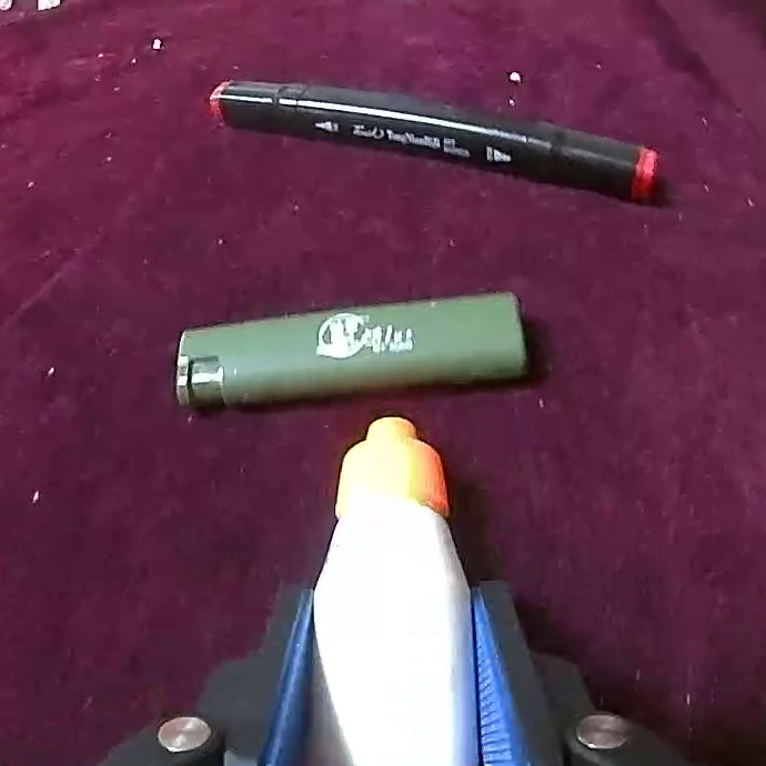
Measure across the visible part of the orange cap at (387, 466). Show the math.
True span ≈ 1.9 cm
Opposite edges: (340, 467), (440, 466)
Apparent span = √((440 − 340)² + (467 − 466)²) = 100 px
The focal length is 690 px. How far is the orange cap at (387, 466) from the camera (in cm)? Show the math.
Distance = focal length × true span ÷ apparent span = 690 × 1.9 ÷ 100 = 13.1 cm
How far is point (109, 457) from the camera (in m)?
0.16
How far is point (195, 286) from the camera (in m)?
0.18
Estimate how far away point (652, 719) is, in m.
0.11
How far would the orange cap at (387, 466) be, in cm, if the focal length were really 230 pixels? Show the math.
Distance = focal length × true span ÷ apparent span = 230 × 1.9 ÷ 100 = 4.4 cm
